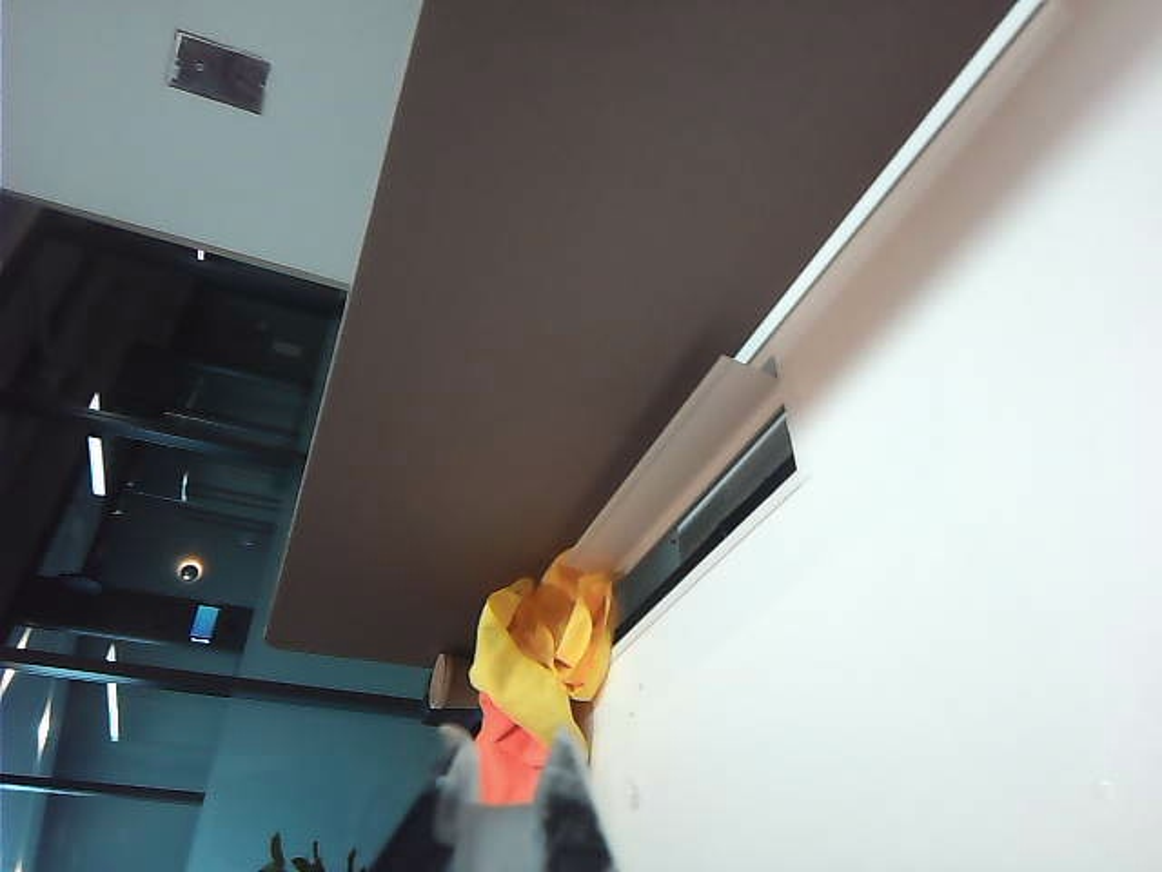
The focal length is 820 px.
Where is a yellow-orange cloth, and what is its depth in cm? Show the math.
Pixel: (541, 634)
Edges: (523, 726), (566, 554)
Span in pixels = sqrt((566 - 523)^2 + (726 - 554)^2) = 177 px
Real span: about 18.8 cm
Distance from the camera = focal length * real span / span in pixels = 820 * 18.8 / 177 = 87.1 cm
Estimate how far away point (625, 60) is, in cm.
49.7
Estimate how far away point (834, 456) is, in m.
0.585
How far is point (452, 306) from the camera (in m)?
0.651
